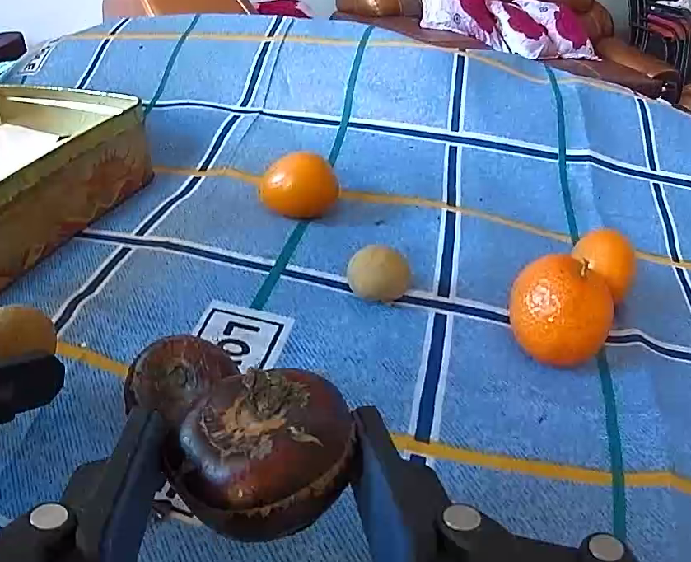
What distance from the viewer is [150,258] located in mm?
231

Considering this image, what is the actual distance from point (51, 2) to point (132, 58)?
217.9cm

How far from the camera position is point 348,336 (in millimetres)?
204

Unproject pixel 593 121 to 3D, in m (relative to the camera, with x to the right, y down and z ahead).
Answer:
(0.186, -0.114, 0.328)

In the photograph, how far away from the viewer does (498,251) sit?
0.257 m

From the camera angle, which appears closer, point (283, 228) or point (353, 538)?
point (353, 538)

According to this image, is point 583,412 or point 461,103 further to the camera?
point 461,103

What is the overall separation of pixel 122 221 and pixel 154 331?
0.313 ft

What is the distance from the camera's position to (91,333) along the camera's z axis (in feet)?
0.620

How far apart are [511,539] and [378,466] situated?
0.102 feet

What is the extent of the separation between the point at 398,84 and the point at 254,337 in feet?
0.766

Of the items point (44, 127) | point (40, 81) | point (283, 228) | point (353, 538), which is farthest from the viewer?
point (40, 81)

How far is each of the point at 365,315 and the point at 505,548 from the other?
0.489 feet

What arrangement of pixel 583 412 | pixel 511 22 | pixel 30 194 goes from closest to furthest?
pixel 583 412 < pixel 30 194 < pixel 511 22

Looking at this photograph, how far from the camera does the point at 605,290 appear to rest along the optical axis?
19.1 cm

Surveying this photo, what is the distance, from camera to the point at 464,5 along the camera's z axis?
210.0 cm

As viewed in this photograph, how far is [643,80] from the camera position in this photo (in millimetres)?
2503

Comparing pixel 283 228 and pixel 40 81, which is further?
pixel 40 81

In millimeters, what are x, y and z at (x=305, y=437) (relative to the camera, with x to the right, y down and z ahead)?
(-7, 31, 98)

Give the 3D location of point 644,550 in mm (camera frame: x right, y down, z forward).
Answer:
(109, 90, 135)

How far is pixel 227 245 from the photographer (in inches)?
9.63

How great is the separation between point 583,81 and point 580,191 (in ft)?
0.360

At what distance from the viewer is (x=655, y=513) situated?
0.145 metres
